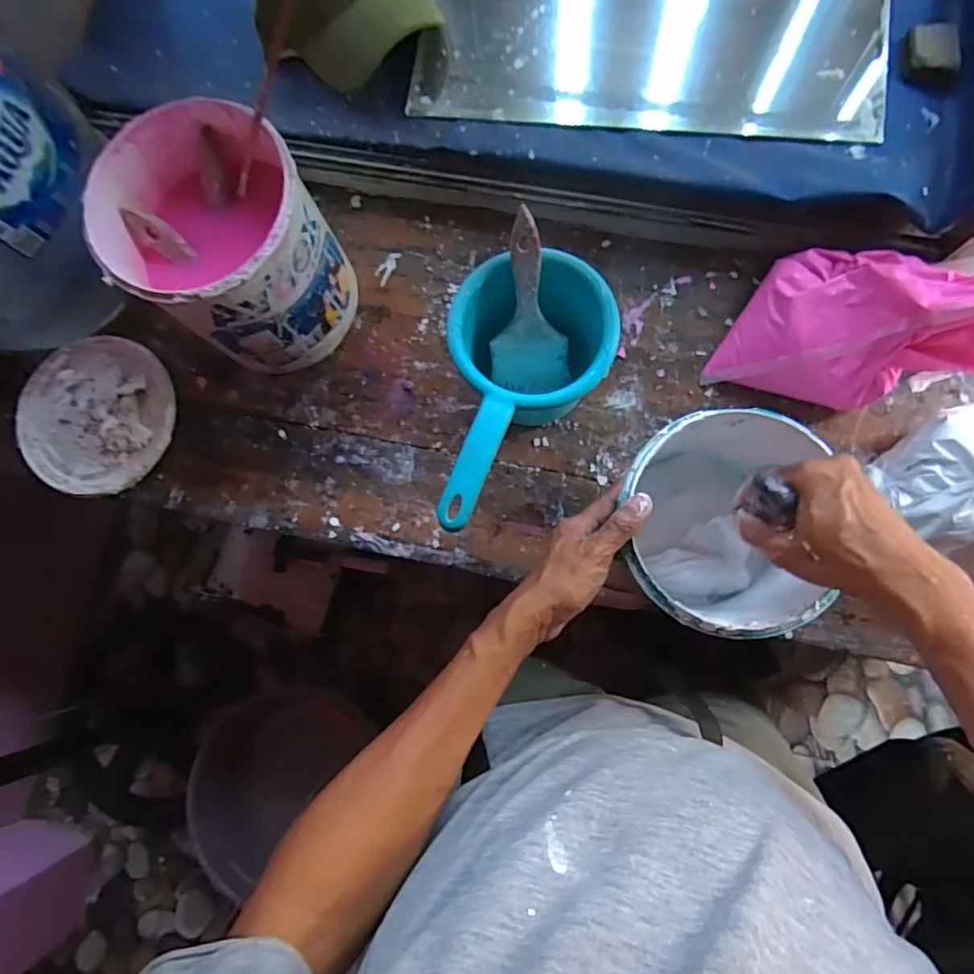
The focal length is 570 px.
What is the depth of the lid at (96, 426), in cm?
64.8
